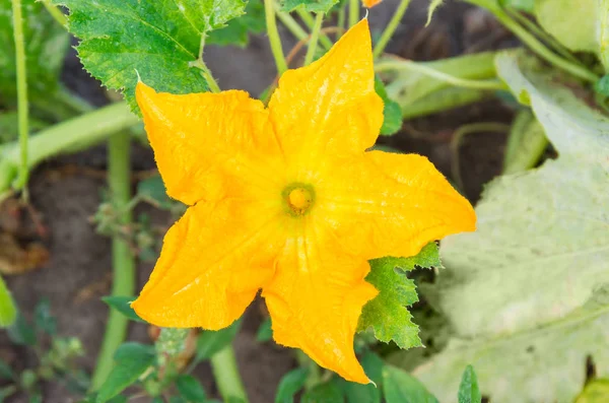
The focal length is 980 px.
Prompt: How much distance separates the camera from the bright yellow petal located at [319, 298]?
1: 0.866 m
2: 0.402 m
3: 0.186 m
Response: 2: 0.402 m

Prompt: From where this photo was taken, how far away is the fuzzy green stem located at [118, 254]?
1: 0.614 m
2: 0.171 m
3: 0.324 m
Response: 1: 0.614 m

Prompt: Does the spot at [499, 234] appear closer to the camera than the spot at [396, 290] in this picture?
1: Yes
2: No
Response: 2: No

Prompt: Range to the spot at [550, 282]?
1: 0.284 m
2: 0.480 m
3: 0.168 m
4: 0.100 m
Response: 2: 0.480 m

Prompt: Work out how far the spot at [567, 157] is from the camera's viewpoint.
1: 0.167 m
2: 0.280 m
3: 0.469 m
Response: 3: 0.469 m

